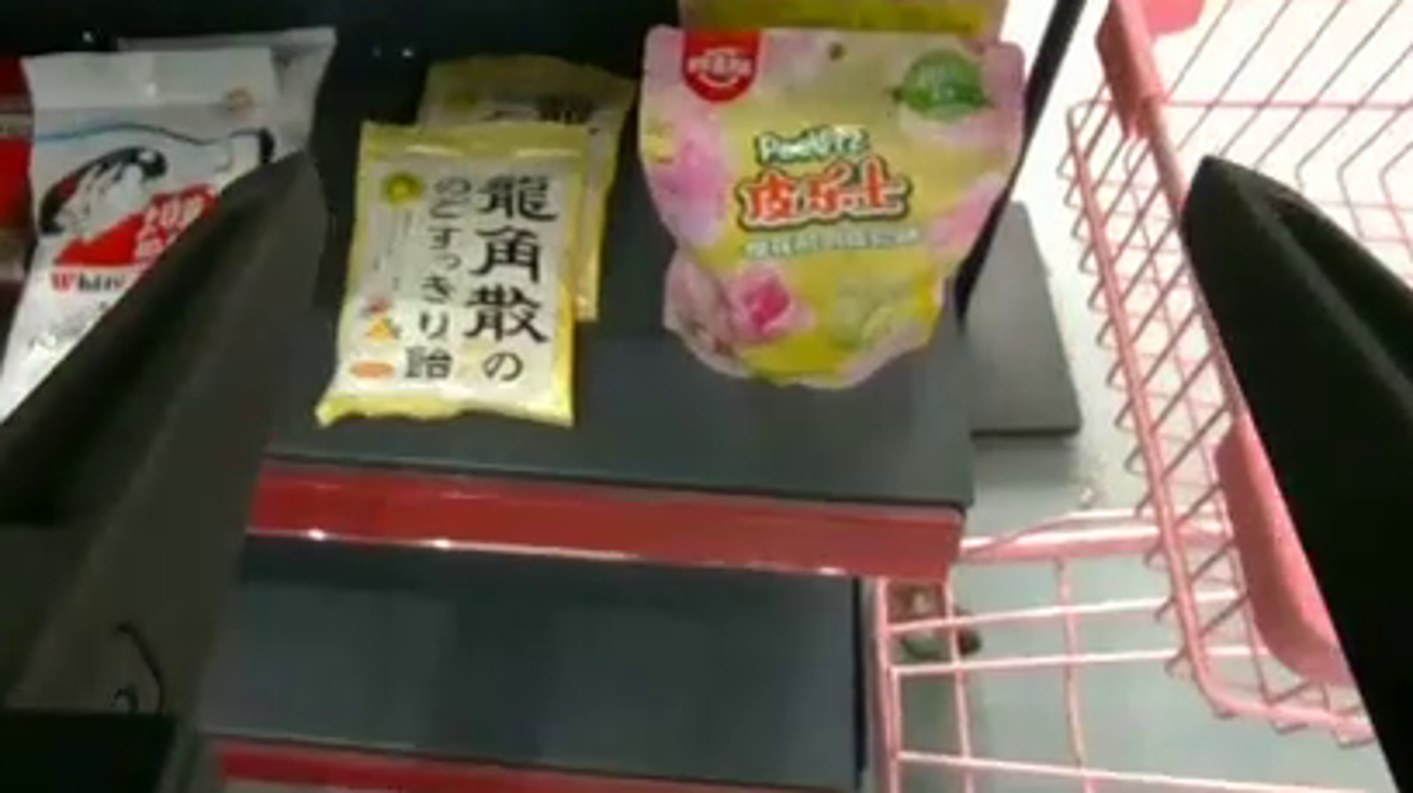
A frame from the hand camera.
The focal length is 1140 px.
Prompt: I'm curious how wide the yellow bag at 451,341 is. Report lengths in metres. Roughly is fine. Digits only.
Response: 0.12

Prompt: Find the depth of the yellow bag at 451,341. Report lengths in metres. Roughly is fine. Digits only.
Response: 0.60

